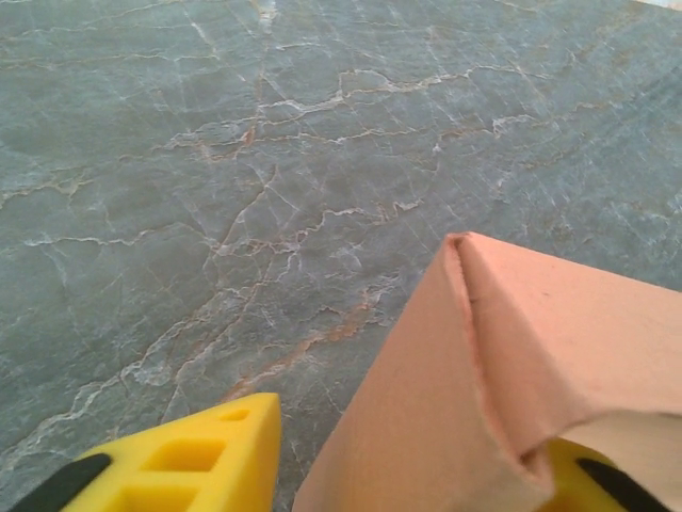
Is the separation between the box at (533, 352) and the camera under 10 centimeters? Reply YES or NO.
YES

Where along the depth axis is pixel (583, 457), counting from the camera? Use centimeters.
6.4 centimeters

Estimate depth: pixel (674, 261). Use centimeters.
24.2 centimeters

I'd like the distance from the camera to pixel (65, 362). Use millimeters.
121 millimeters

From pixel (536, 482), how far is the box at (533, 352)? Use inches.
0.6 inches

